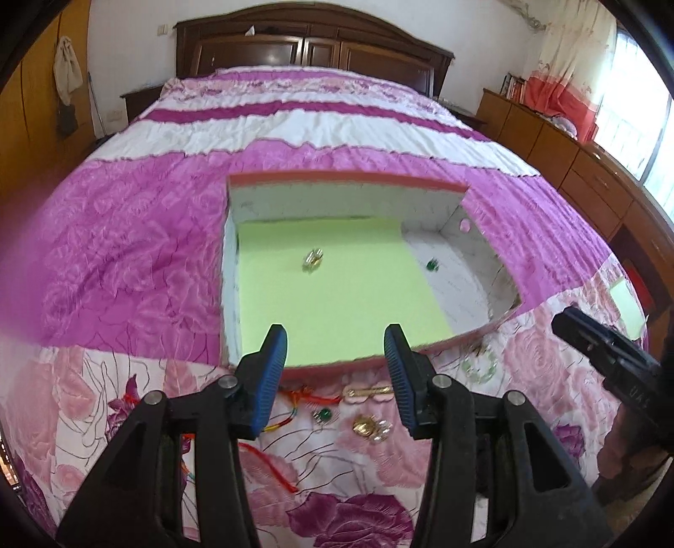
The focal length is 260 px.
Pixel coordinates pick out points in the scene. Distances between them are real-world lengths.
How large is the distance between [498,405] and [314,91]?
1.158 metres

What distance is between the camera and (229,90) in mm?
877

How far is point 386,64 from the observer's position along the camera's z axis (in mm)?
1374

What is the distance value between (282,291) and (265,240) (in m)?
0.063

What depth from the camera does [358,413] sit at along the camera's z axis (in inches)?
6.87

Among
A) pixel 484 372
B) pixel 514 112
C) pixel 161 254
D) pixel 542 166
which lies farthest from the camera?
pixel 514 112

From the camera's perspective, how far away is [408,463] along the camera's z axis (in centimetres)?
14.8

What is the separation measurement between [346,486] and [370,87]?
146.6 cm

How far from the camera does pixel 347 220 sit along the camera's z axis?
0.939ft

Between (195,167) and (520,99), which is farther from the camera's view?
(520,99)

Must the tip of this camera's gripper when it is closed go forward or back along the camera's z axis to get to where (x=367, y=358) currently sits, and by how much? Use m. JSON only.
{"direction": "forward", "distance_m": 0.027}

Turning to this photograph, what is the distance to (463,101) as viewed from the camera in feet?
5.621

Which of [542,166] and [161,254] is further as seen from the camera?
[542,166]

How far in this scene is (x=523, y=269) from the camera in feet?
1.021

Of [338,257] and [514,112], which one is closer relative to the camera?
[338,257]

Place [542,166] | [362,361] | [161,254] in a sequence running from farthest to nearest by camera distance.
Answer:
[542,166] > [161,254] > [362,361]

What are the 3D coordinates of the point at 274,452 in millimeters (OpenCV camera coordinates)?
(-40, 128, 144)

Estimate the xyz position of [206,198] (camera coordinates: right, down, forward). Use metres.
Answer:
(-0.155, -0.087, 0.284)

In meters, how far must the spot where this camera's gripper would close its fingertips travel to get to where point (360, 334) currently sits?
0.096

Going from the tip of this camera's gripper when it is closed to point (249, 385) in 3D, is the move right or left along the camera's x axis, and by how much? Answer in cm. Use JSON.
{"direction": "left", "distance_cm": 2.7}

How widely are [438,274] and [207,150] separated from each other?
45.6 centimetres

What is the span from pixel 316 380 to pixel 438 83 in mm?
2259

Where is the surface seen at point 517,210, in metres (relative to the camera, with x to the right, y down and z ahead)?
(0.399, -0.128, 0.446)

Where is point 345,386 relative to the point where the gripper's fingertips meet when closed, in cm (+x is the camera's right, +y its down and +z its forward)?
(1.0, 5.7, 5.8)

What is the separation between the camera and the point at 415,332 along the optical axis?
0.228 m

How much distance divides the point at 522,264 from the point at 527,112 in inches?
76.10

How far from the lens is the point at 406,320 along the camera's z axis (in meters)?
0.236
